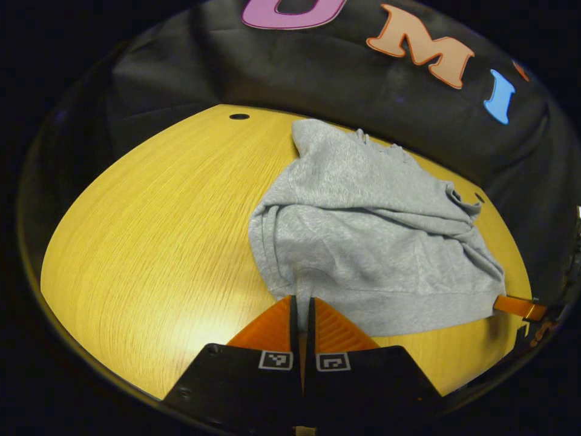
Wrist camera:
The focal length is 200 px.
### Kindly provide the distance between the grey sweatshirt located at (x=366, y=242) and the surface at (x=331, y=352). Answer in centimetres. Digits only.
13.5

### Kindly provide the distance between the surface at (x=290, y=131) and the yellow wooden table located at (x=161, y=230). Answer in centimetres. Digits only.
35.3

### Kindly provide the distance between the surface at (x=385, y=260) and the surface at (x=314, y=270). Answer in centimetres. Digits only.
7.9

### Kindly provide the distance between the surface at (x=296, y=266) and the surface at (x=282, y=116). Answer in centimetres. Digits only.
48.2

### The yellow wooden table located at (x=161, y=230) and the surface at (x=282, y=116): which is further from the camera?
surface at (x=282, y=116)

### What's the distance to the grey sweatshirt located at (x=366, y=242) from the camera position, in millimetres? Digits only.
184

